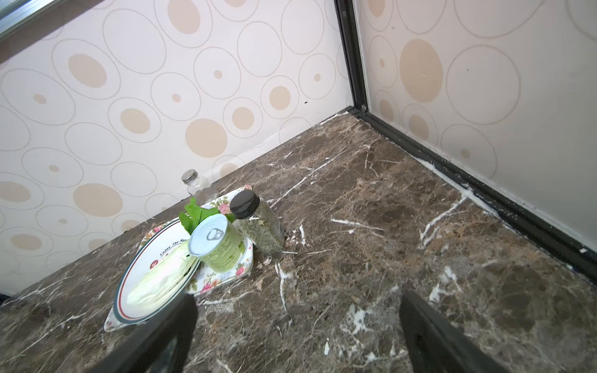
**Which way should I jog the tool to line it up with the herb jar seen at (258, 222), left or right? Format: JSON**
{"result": "left"}

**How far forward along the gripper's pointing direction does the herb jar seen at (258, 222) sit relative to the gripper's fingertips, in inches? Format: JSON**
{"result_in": 7.2}

